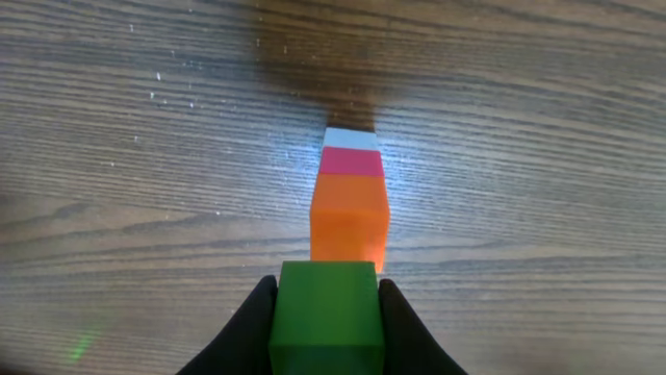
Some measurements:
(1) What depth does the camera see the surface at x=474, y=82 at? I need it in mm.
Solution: 162 millimeters.
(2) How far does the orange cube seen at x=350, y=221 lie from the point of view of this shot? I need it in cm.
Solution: Somewhere near 11.5 centimeters.
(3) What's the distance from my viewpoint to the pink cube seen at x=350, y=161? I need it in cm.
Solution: Roughly 14.1 centimeters.
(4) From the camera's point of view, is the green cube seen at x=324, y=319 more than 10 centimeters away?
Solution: no
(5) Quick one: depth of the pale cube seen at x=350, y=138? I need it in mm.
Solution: It's about 165 millimeters away.
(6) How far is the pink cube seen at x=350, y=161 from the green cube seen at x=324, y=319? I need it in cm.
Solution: Somewhere around 7.3 centimeters.
